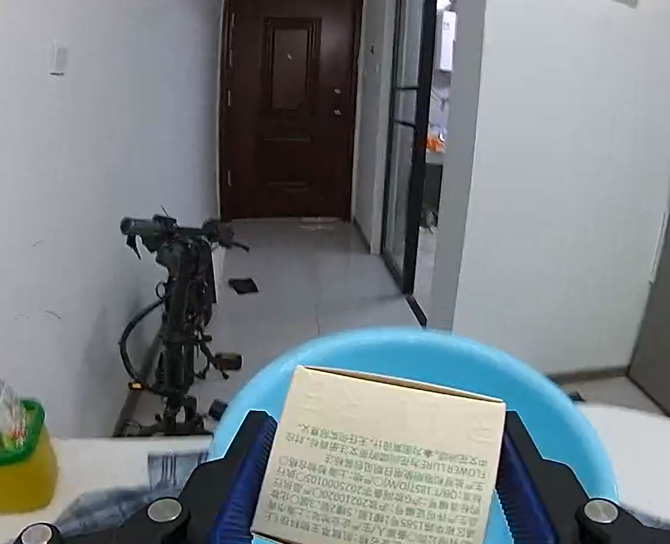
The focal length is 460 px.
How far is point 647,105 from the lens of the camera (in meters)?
1.402

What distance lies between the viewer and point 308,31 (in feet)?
11.942

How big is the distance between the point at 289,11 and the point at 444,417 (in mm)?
4177

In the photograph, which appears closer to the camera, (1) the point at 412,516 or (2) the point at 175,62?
(1) the point at 412,516

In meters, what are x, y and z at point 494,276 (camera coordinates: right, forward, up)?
(0.584, 1.625, -0.013)

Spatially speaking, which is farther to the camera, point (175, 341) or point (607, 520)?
point (175, 341)

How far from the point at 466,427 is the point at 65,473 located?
1.686ft

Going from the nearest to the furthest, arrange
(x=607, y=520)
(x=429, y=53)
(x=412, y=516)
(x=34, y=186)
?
(x=607, y=520) → (x=412, y=516) → (x=34, y=186) → (x=429, y=53)

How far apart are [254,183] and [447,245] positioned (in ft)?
8.990

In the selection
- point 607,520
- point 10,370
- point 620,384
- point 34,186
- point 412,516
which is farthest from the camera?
point 620,384

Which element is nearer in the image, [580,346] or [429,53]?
[580,346]

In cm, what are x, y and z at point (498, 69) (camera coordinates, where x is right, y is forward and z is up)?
(52.0, 134.8, 67.5)

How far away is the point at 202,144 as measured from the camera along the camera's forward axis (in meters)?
3.260

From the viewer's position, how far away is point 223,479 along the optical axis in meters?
0.086

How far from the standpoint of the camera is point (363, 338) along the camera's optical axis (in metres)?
0.412

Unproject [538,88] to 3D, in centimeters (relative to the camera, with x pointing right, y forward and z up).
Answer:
(67.3, 137.4, 63.7)

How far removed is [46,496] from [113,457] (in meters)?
0.102

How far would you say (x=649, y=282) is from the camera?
1689 mm

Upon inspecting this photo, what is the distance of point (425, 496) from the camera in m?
0.087

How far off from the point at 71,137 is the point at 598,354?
2.203 m

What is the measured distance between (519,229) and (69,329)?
1.518 m

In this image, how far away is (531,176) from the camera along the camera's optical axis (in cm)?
149.1

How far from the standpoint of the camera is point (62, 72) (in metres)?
1.049
